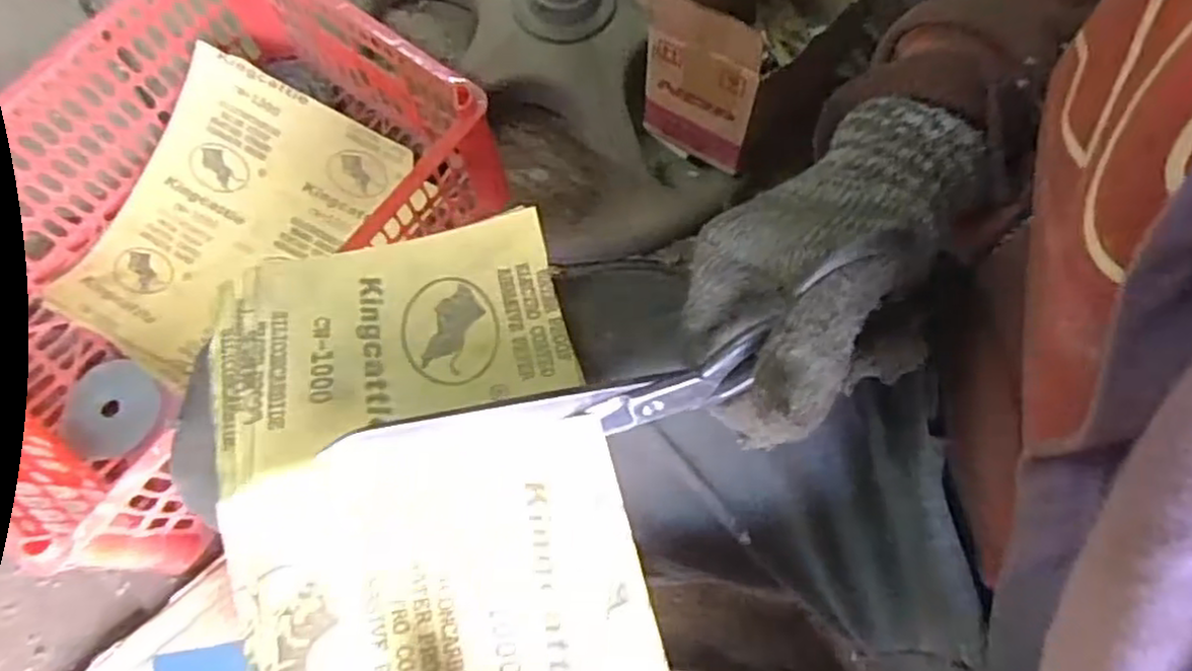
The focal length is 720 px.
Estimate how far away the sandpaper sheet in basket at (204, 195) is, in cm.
65.2
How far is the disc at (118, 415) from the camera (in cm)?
61.7
